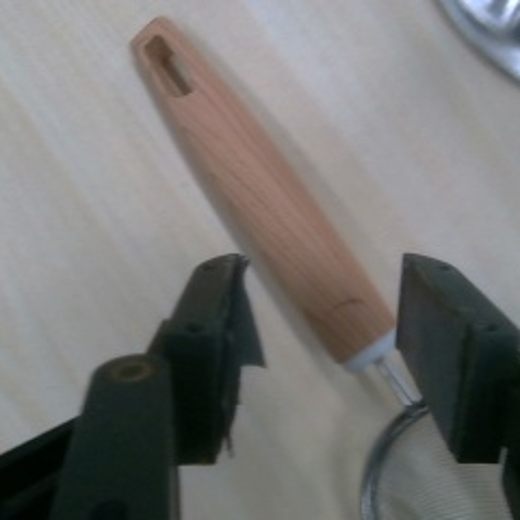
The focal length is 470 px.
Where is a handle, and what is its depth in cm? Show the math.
Pixel: (254, 185)
Edges: (229, 215), (292, 168)
Span in pixels = sqrt((292 - 229)^2 + (215 - 168)^2) = 79 px
Actual span ≈ 2.5 cm
Distance from the camera = focal length * actual span / span in pixels = 470 * 2.5 / 79 = 14.9 cm
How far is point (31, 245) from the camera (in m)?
0.16
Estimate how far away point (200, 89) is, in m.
0.15
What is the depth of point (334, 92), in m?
0.16
